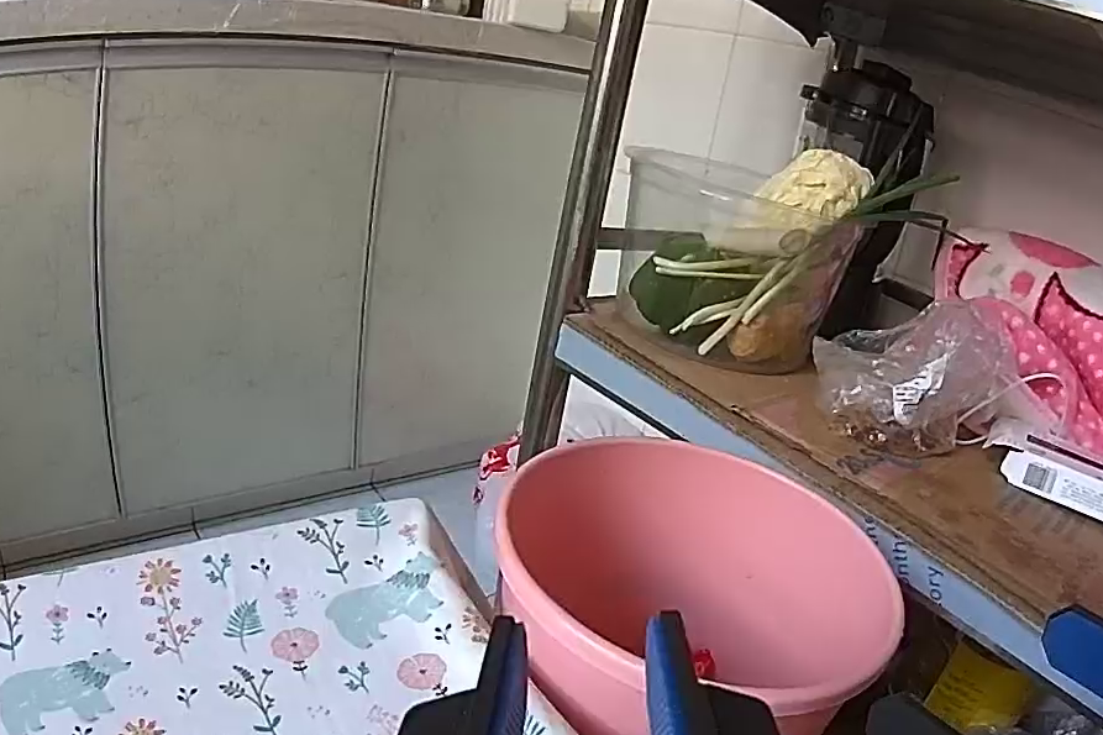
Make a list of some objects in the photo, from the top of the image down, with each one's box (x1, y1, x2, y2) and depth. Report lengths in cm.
black juicer: [797, 59, 934, 338], 67.6 cm
clear plastic container: [619, 148, 861, 373], 61.1 cm
white cauliflower: [709, 148, 873, 256], 59.8 cm
clear plastic bag: [814, 300, 1020, 456], 50.1 cm

